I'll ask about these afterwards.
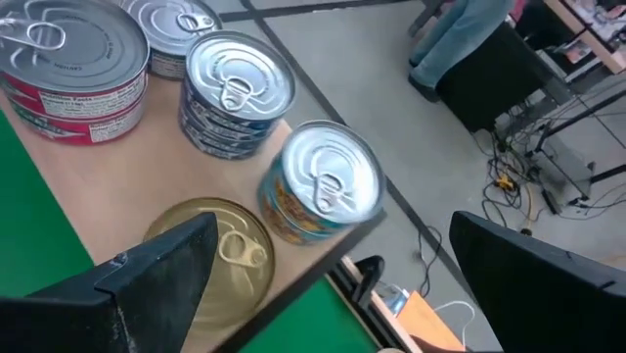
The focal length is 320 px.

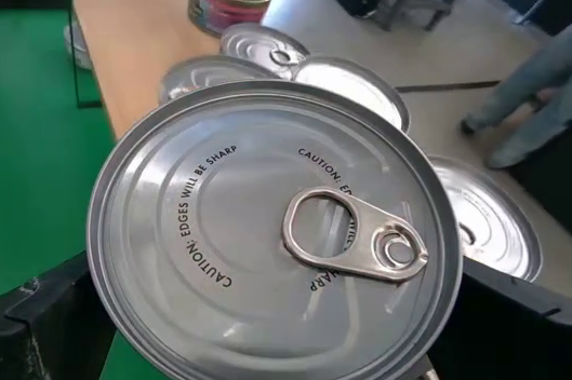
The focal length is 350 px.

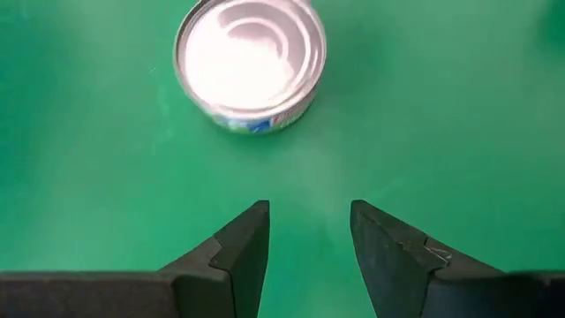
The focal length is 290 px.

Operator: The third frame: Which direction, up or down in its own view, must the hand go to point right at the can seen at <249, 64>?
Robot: up
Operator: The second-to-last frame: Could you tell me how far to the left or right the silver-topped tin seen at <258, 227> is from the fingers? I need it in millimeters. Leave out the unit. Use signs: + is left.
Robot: +5
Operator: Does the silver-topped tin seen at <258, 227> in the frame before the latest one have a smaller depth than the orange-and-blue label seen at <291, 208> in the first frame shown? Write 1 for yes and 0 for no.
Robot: 1
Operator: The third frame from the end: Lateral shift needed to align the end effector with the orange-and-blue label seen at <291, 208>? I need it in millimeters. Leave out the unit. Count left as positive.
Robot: +26
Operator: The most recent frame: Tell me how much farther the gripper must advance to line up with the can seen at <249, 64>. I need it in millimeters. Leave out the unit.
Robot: 63
